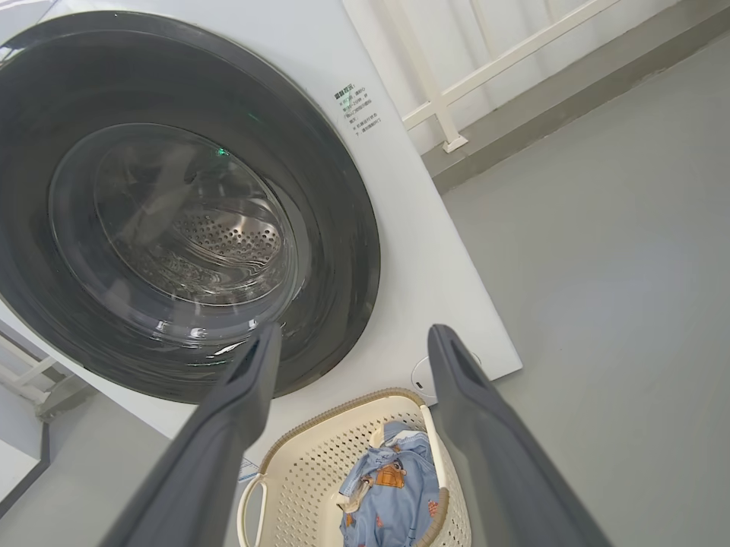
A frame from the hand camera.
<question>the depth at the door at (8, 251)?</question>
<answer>389 millimeters</answer>
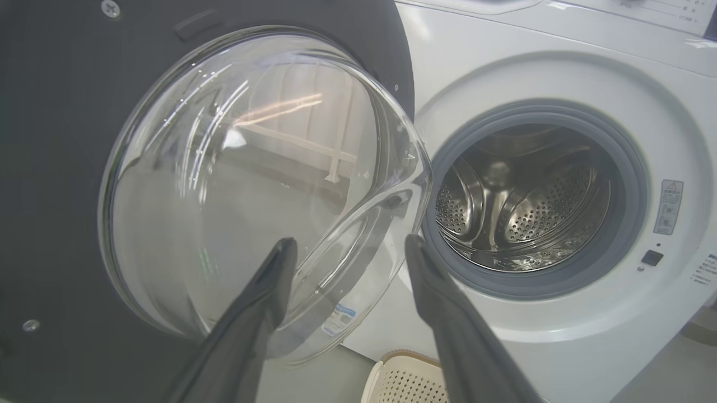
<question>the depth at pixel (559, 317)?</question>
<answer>462 millimeters</answer>
